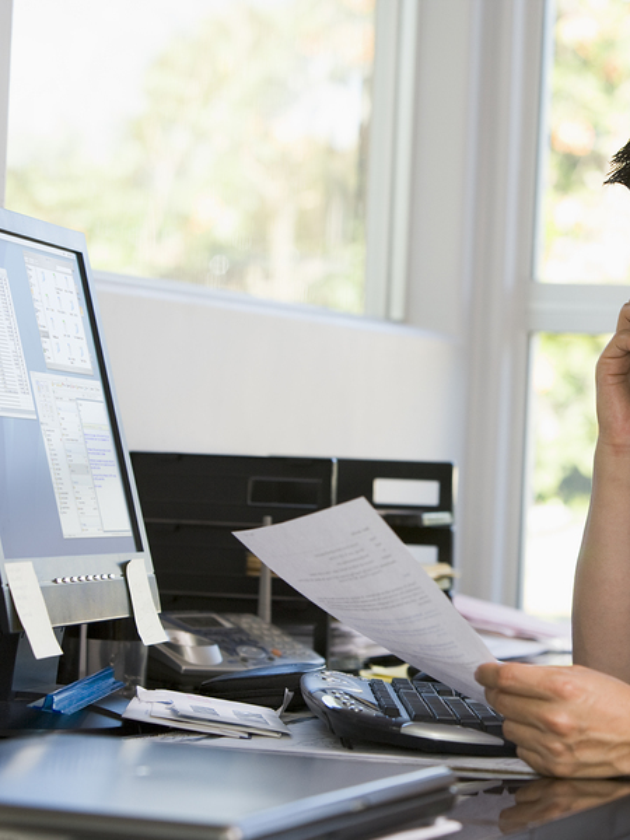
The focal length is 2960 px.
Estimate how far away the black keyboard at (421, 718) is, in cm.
242.7
